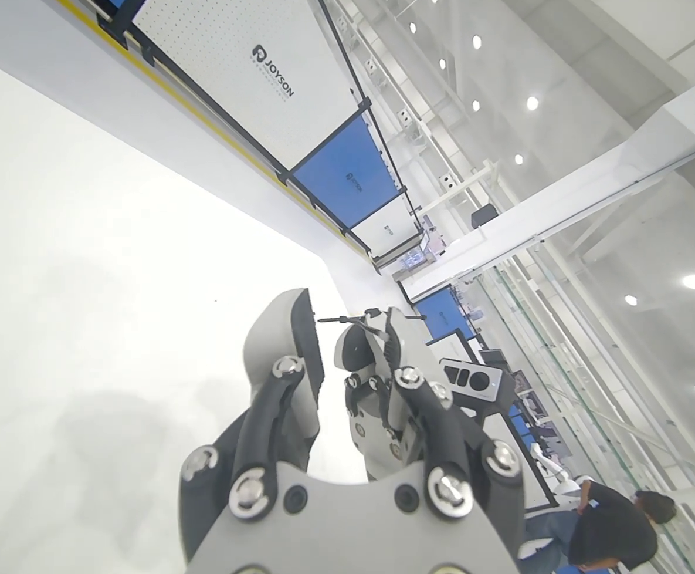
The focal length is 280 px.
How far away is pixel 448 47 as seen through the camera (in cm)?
431.8

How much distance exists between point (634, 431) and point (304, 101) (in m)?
5.764

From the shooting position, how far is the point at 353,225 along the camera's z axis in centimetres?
325.9

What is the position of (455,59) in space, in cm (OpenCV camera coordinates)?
(168.9, -355.2, 438.5)

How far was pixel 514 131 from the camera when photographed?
396.1 centimetres

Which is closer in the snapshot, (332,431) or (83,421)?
(83,421)

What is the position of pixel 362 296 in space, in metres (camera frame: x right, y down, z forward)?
(0.166, 0.111, 2.842)

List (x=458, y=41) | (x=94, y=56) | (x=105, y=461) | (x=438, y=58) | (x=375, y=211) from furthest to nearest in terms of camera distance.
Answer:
(x=438, y=58) > (x=458, y=41) > (x=375, y=211) > (x=94, y=56) > (x=105, y=461)

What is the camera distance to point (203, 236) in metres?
0.384

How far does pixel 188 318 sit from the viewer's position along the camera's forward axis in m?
0.294

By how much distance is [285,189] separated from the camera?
239.4 cm

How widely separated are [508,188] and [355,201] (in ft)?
10.989

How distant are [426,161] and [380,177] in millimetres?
2986

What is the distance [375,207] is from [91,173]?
9.756 ft

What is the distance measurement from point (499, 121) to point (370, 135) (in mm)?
3085

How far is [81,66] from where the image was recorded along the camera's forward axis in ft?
3.855

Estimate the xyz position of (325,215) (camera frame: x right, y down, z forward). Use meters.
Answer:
(-0.239, -0.763, 2.953)

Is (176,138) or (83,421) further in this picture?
(176,138)

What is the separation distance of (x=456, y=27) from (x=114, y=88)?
4.733m

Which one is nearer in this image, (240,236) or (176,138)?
(240,236)

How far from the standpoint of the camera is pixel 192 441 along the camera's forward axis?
228 millimetres

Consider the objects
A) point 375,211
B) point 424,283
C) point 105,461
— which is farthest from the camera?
point 424,283

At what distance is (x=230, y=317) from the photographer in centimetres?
35.0
